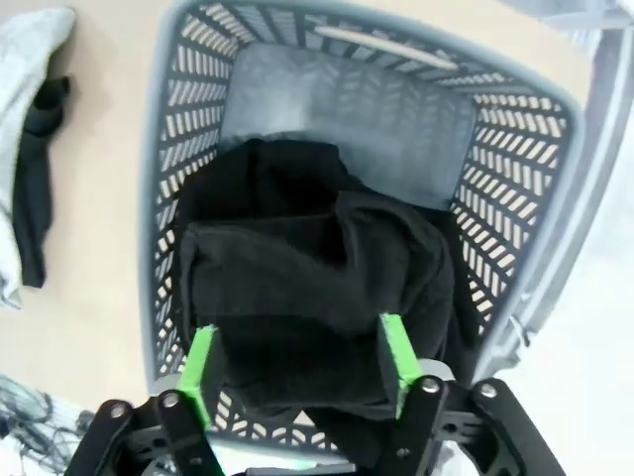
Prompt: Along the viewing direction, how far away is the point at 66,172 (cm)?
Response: around 28.3 cm

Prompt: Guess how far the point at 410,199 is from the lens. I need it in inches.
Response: around 11.8 in

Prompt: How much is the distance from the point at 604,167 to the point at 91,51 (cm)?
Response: around 166.6 cm

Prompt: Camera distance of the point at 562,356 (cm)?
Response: around 122.4 cm

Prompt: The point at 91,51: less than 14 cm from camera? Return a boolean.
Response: false

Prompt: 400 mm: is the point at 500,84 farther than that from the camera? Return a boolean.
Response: false

